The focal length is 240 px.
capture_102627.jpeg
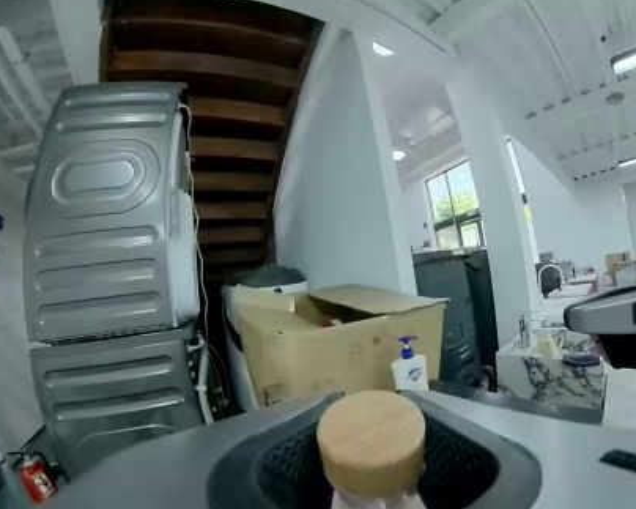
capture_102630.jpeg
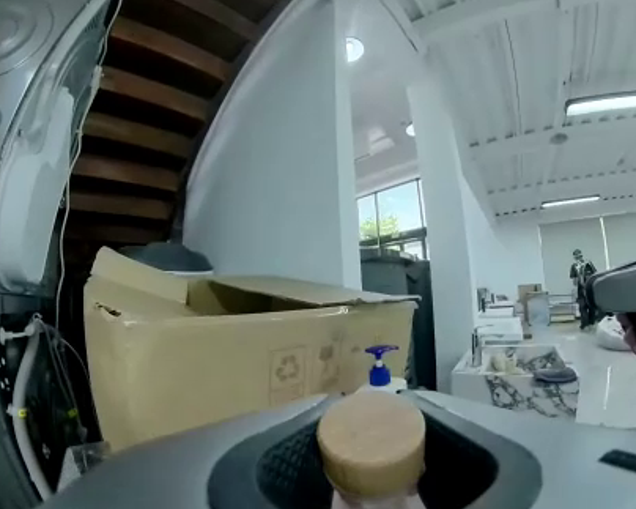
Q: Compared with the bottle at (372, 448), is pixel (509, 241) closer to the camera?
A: no
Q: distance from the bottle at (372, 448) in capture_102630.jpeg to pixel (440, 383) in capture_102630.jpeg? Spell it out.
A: one hundred fifty-three centimetres
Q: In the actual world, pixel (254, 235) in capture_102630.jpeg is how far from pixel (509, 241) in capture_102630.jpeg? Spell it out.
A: five hundred eighty-eight centimetres
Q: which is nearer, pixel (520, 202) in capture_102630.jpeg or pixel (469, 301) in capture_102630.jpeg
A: pixel (469, 301) in capture_102630.jpeg
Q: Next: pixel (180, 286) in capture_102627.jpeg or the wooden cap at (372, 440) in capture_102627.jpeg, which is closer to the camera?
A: the wooden cap at (372, 440) in capture_102627.jpeg
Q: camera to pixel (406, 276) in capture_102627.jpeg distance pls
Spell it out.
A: ninety-five centimetres
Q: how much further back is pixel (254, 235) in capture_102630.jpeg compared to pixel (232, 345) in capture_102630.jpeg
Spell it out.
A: eighty-nine centimetres
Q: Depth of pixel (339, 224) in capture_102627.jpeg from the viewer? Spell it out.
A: one hundred thirty-six centimetres
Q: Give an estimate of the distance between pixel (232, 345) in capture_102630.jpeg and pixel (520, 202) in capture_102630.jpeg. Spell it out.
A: five hundred sixty-nine centimetres
